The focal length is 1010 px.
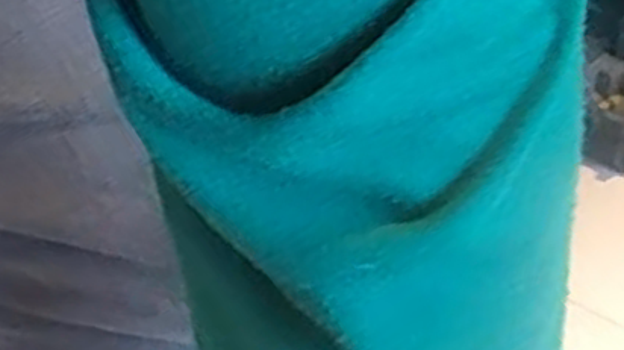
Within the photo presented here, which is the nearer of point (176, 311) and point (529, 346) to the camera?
point (529, 346)

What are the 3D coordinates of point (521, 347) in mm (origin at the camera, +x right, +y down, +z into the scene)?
(43, 35, 203)

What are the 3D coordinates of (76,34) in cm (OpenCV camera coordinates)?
(-8.6, -5.1, 38.5)

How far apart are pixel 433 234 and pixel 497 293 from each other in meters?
0.020

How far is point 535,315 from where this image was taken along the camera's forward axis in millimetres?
202

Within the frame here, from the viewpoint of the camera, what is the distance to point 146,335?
0.433 metres

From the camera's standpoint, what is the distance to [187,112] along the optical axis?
18.9 centimetres

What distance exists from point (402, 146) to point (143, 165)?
229 mm

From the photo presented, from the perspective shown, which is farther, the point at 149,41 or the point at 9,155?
the point at 9,155

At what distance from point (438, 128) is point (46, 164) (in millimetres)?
246

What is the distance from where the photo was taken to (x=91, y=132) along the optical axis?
15.42 inches

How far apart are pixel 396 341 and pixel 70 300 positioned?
254 millimetres

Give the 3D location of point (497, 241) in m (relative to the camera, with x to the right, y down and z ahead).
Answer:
(0.035, 0.013, 0.190)

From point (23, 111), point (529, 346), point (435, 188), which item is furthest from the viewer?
point (23, 111)

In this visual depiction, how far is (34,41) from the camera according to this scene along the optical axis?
0.384m

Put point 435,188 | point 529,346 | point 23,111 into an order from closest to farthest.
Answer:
point 435,188 → point 529,346 → point 23,111

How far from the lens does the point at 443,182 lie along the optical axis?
183mm

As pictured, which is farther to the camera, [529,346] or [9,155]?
[9,155]

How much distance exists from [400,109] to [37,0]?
0.240 m

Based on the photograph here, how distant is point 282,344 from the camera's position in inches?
8.40

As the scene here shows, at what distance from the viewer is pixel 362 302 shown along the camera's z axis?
0.624 feet

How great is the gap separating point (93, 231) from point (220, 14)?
240 mm

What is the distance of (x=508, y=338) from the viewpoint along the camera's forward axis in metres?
0.201
